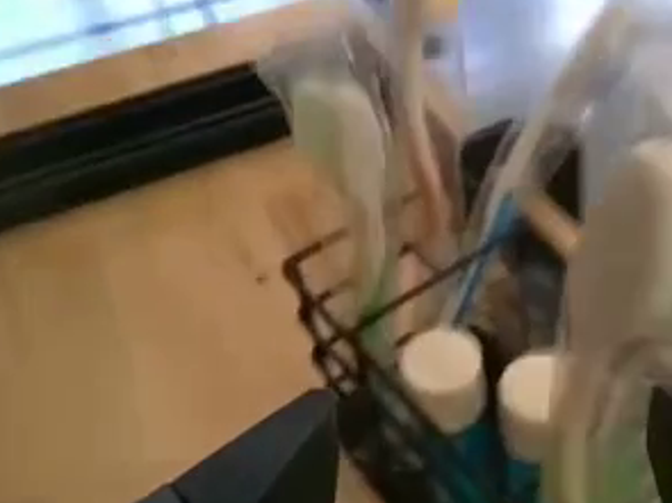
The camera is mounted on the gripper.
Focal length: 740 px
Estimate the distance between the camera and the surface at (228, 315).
It's roughly 37.3 centimeters from the lens.
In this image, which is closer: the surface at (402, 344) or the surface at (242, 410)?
The surface at (402, 344).
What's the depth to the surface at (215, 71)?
Somewhere near 53.0 centimeters.
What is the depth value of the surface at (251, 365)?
The camera is 34.6 centimeters from the surface at (251, 365).
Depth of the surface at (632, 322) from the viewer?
It's 13.0 centimeters away.
